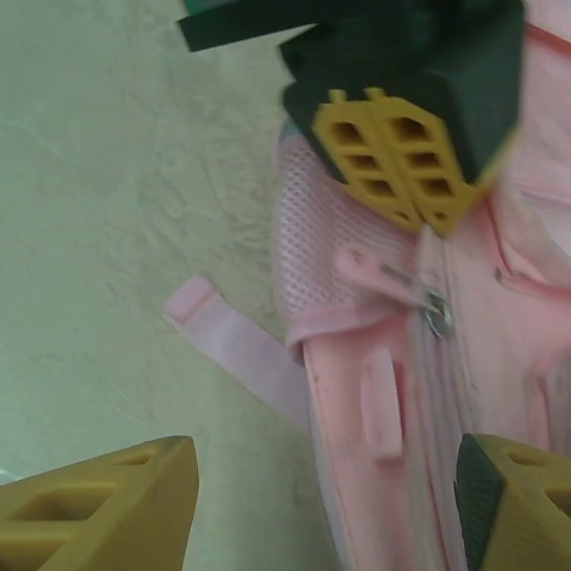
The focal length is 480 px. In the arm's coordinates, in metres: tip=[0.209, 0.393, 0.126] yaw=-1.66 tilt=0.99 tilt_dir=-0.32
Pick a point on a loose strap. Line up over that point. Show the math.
Loose strap: at (238, 343)
Where the gripper would land: (236, 495)
Offset right in the image ≈ -0.005 m
Offset up in the image ≈ 0.062 m
Image right, in the arm's axes = (cos(yaw), sin(yaw)) = (cos(-1.66), sin(-1.66)) = (-0.089, -0.996)
Image up, in the arm's axes = (-sin(yaw), cos(yaw)) = (0.996, -0.089)
Move = offset right * image right + offset up * image up = -0.005 * (-0.089, -0.996) + 0.062 * (0.996, -0.089) = (0.062, -0.001) m
Goal = tip + move = (0.209, 0.393) + (0.062, -0.001) = (0.271, 0.392) m
Length of the move = sqrt(0.062^2 + (-0.001)^2) = 0.062 m
Lined up before the move (within 0.02 m)? 0.062 >= 0.02, so no
